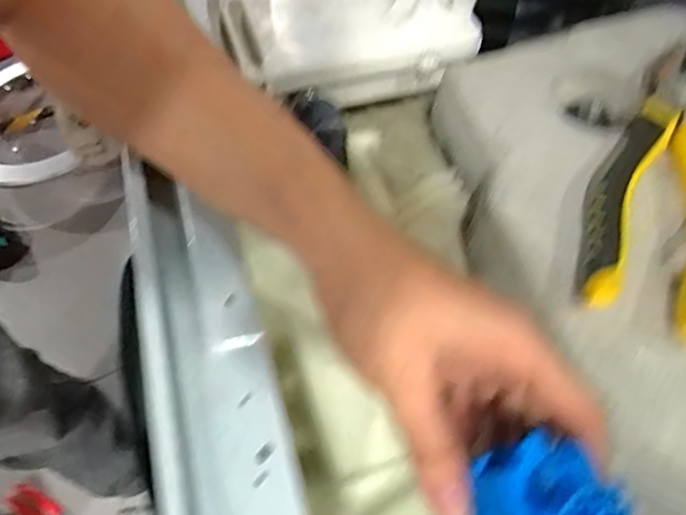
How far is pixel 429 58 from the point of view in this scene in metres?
0.391

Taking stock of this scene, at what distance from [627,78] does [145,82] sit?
0.276 metres

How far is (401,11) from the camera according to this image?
410mm

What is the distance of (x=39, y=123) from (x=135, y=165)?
1296mm

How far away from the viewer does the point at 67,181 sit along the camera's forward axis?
1.285 metres

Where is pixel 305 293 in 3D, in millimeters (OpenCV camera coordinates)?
(-23, 21, 338)

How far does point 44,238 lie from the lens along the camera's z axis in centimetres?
121.8

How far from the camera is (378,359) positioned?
0.707 ft

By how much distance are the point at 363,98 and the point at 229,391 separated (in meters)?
0.252

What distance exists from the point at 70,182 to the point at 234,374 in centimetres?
122.8

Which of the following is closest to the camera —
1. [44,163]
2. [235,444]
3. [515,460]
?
[515,460]

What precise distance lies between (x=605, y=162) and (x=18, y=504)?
1.044 m

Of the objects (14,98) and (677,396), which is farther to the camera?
(14,98)

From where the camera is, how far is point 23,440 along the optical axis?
65.0 centimetres

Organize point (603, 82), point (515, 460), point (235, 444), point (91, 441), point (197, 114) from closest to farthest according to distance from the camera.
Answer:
point (515, 460), point (235, 444), point (197, 114), point (603, 82), point (91, 441)

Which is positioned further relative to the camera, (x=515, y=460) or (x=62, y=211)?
(x=62, y=211)

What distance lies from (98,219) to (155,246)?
1.100m

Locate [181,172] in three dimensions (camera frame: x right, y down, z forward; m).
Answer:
(-0.079, -0.042, 0.268)

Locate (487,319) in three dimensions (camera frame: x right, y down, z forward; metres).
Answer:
(0.054, 0.023, 0.214)

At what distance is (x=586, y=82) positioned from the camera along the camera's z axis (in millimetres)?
341

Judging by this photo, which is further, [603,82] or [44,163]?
[44,163]

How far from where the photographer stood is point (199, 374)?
24.1 centimetres

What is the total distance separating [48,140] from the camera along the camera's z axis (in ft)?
4.444
